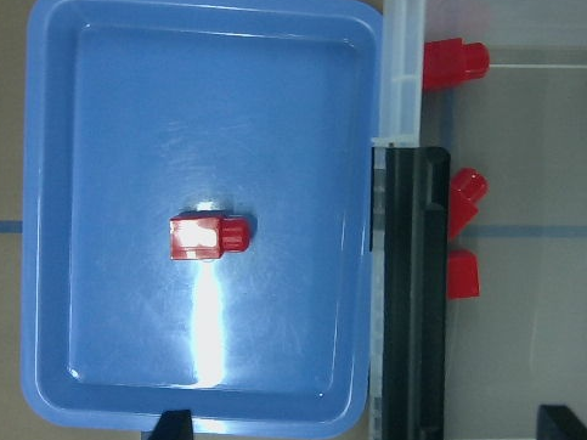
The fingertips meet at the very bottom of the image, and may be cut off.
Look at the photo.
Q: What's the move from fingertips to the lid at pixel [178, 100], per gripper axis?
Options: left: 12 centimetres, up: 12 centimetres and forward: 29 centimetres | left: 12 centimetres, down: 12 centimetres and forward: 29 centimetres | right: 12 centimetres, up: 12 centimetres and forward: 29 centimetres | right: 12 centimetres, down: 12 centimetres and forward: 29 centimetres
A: left: 12 centimetres, up: 12 centimetres and forward: 29 centimetres
